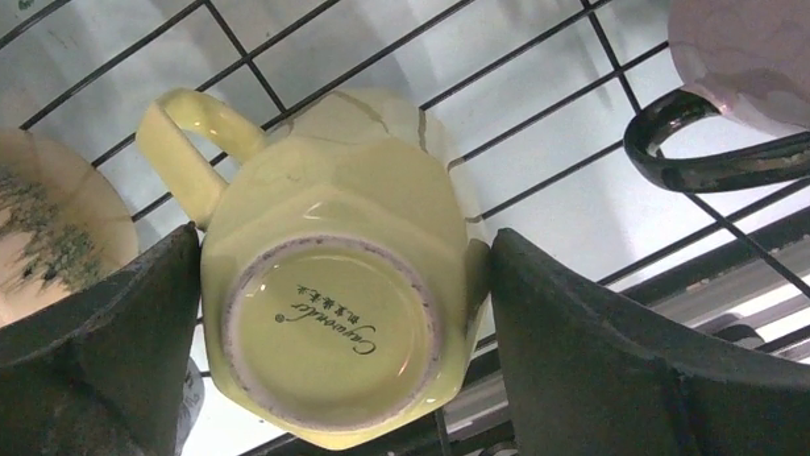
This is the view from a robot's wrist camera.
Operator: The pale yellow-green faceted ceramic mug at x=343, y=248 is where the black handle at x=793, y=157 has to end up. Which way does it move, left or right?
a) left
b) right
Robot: a
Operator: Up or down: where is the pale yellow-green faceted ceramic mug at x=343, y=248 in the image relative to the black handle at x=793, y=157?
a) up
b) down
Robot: b
